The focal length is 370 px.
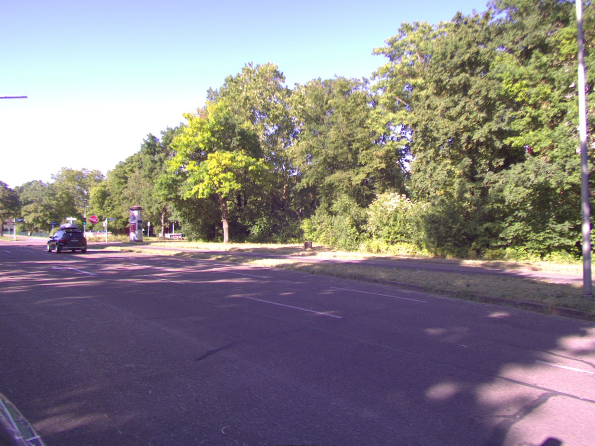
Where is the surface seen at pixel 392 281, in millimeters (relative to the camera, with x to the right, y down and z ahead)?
(3003, 1794, 11692)

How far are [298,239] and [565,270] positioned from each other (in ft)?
76.4

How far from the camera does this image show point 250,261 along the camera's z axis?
19.1 m

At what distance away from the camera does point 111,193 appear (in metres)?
78.7

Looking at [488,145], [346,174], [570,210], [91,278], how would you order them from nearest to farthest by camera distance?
[91,278] → [570,210] → [488,145] → [346,174]

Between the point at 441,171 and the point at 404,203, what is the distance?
6.99 m

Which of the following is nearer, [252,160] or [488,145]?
[488,145]

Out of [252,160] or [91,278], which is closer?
[91,278]

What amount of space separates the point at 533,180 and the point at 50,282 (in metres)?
16.3

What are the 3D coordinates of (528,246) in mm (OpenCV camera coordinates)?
(10025, 1004, 16130)

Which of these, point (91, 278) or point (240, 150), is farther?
point (240, 150)

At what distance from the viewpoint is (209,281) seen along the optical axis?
12.0 metres

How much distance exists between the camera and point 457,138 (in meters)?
16.4

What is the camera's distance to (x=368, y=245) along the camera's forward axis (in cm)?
2243

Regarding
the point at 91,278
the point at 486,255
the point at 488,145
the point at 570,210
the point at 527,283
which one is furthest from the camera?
the point at 488,145

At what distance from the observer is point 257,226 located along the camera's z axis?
40.0 metres

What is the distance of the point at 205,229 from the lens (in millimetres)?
39664

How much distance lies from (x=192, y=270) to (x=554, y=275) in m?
13.3

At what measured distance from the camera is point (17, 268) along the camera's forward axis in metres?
15.4

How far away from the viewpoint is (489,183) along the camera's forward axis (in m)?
17.3

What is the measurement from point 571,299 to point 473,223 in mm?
12673

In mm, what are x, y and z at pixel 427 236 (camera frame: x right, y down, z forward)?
(7139, 708, 20346)

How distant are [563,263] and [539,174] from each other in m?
3.62
